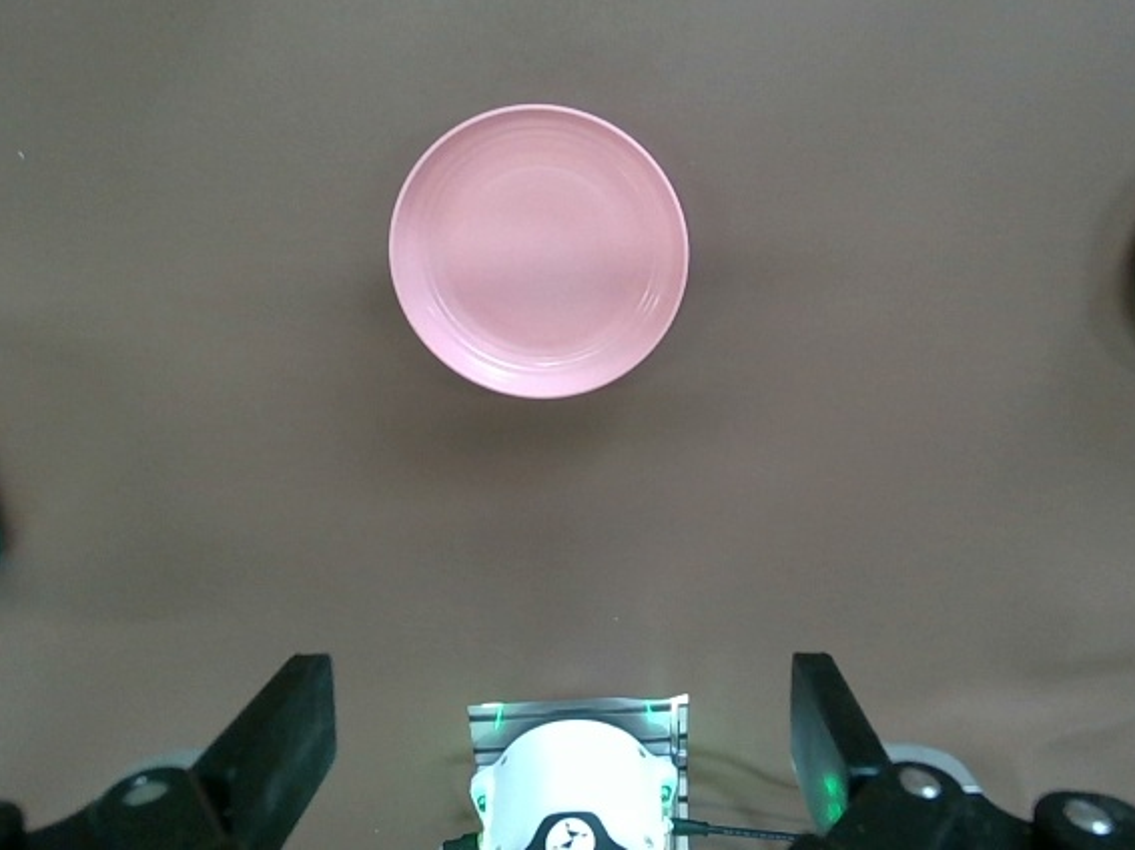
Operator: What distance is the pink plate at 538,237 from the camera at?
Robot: 53.3 cm.
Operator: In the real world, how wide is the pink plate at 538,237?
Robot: Looks like 19.7 cm.
